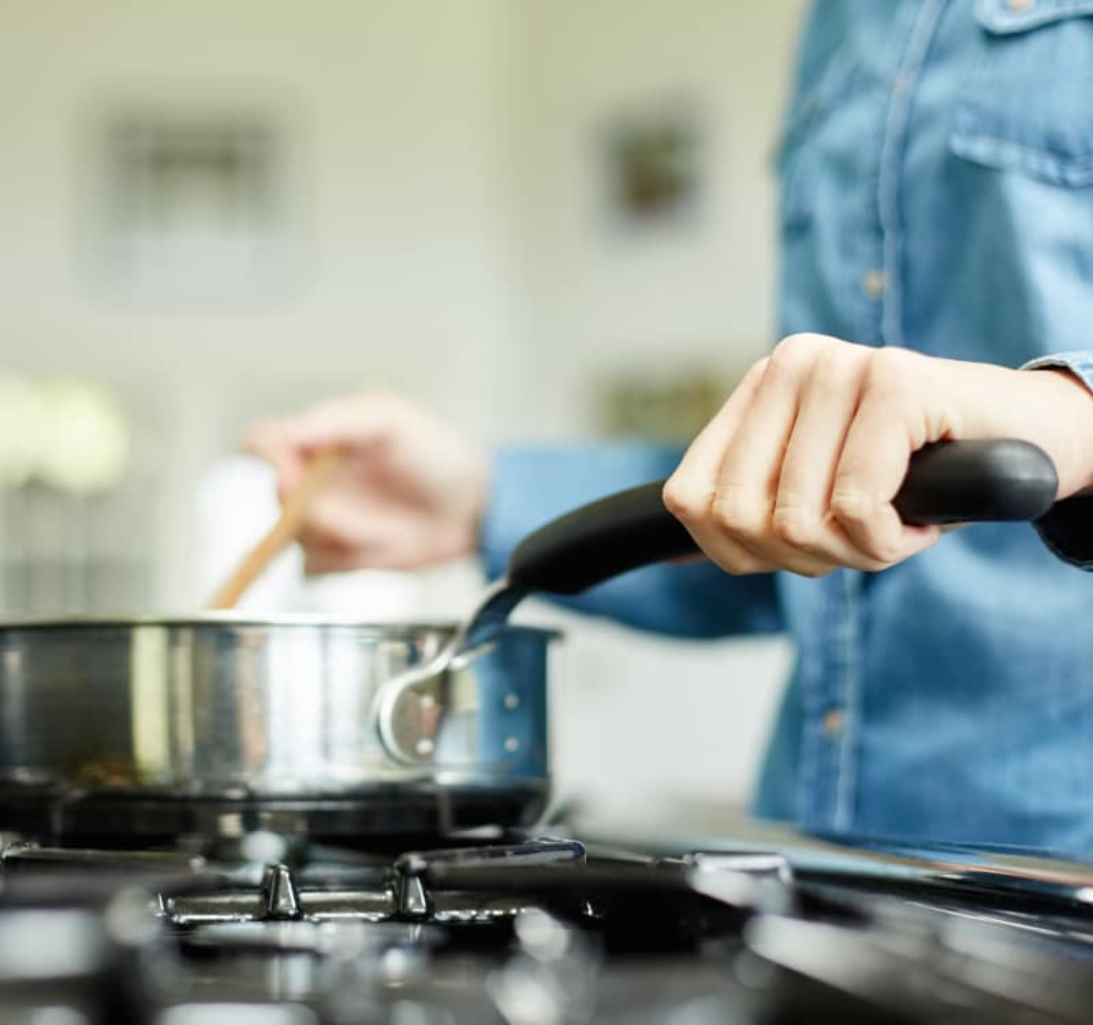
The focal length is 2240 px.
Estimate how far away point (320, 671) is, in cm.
86.9
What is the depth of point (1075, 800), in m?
1.007
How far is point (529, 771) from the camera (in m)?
0.912
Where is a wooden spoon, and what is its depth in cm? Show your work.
Location: (279, 529)
Edge pixels: (220, 608), (338, 450)
Size in pixels = √((338 − 220)² + (608 − 450)²) = 197 px
Real size ≈ 9.6 cm
Depth = focal length × real size / size in pixels = 2240 × 9.6 / 197 = 109.2 cm
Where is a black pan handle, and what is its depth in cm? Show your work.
Location: (663, 535)
Edge pixels: (511, 559), (1052, 469)
Size in pixels = √((1052 − 511)² + (559 − 469)²) = 548 px
Real size ≈ 20.2 cm
Depth = focal length × real size / size in pixels = 2240 × 20.2 / 548 = 82.6 cm
